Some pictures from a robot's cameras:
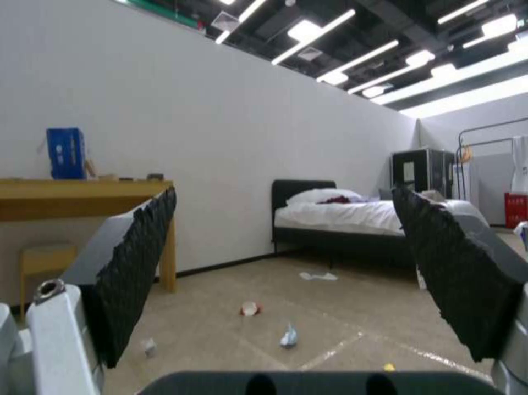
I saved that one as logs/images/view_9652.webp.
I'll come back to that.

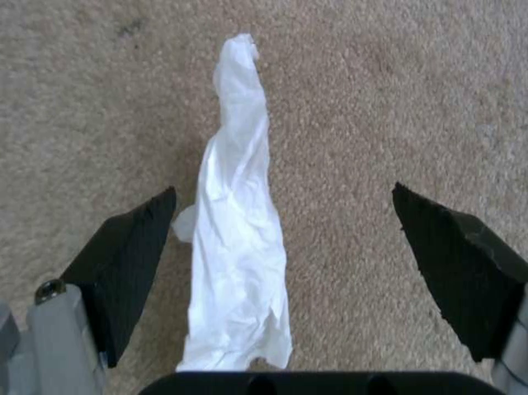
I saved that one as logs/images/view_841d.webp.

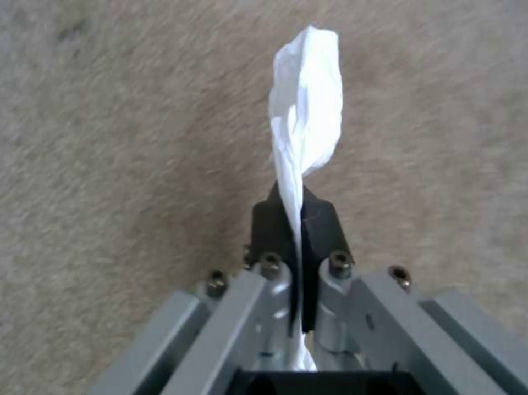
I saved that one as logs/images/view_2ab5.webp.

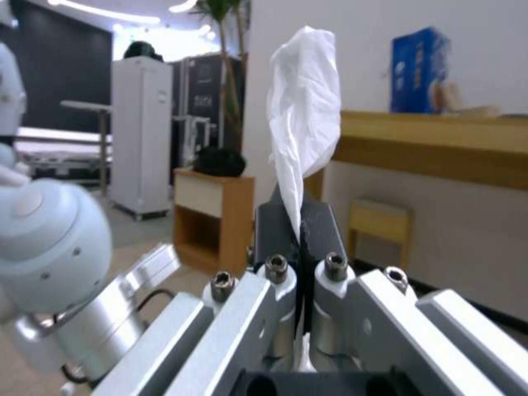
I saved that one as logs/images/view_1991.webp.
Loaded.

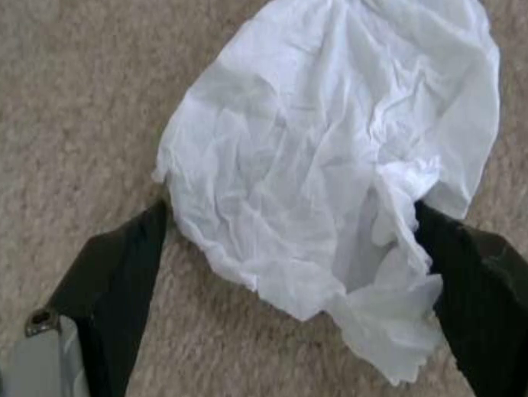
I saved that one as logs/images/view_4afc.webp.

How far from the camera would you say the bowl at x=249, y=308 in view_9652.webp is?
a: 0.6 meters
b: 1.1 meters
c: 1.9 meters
c
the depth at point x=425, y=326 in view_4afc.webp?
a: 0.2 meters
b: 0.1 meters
b
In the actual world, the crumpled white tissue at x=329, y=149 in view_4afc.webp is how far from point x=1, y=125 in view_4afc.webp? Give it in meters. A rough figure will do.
0.1 meters
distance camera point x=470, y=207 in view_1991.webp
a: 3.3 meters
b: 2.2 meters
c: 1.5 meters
c
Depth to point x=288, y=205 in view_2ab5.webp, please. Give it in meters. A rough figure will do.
0.1 meters
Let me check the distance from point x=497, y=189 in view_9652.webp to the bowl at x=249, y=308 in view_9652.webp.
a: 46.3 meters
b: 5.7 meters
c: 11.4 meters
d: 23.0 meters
b
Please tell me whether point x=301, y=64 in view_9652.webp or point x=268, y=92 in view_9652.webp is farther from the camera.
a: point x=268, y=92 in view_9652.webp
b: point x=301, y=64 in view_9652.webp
b
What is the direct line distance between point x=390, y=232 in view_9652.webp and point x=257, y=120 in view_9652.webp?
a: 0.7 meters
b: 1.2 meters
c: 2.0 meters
c
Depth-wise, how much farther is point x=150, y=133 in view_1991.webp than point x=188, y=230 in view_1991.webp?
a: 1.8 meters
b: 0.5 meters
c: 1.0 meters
b
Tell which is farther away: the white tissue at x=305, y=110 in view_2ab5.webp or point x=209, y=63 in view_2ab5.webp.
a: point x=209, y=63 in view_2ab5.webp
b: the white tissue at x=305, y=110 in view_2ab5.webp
a
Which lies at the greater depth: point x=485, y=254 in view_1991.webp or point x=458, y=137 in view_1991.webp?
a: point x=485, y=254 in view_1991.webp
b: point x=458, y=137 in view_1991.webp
a
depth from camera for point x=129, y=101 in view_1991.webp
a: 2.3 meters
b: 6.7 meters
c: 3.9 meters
a
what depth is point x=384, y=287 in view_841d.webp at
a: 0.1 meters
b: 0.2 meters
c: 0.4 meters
b
